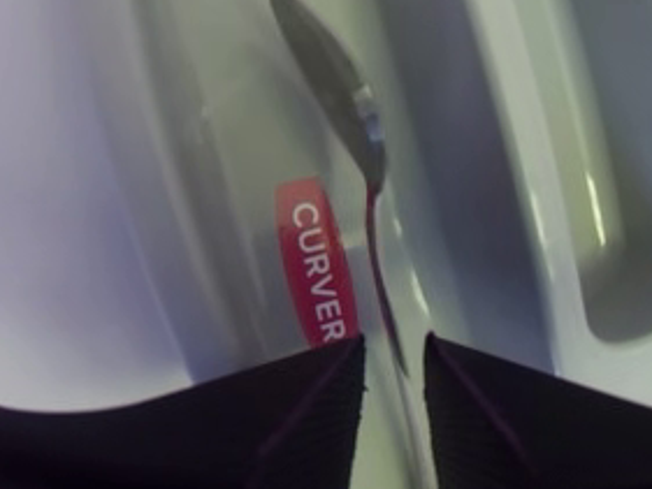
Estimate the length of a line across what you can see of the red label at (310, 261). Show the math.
Actual size ≈ 1.3 cm
Endpoints: (286, 268), (342, 254)
Apparent size = √((342 - 286)² + (268 - 254)²) = 58 px
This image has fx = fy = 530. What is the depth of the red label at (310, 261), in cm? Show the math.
Depth = focal length × actual size / apparent size = 530 × 1.3 / 58 = 11.9 cm
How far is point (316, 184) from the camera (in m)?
0.117
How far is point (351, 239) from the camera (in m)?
0.120
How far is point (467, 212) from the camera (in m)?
0.110
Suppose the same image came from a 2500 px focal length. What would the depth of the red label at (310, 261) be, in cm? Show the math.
Depth = focal length × actual size / apparent size = 2500 × 1.3 / 58 = 56.0 cm
